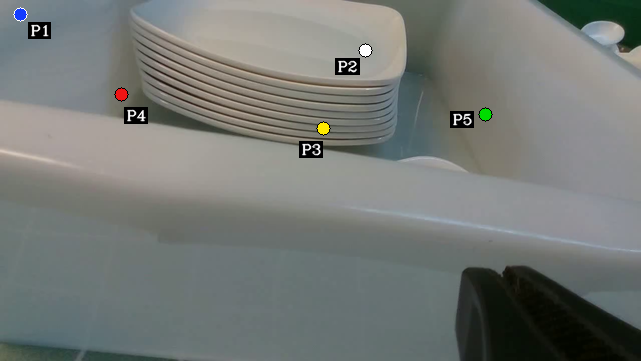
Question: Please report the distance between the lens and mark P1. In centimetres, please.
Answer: 26.0cm

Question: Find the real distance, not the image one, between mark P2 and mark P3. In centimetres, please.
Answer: 11.6cm

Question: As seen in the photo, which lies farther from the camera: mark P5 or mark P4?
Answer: mark P5

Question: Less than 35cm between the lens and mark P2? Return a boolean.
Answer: false

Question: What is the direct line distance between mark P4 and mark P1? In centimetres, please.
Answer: 14.1cm

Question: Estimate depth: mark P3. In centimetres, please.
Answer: 37.7cm

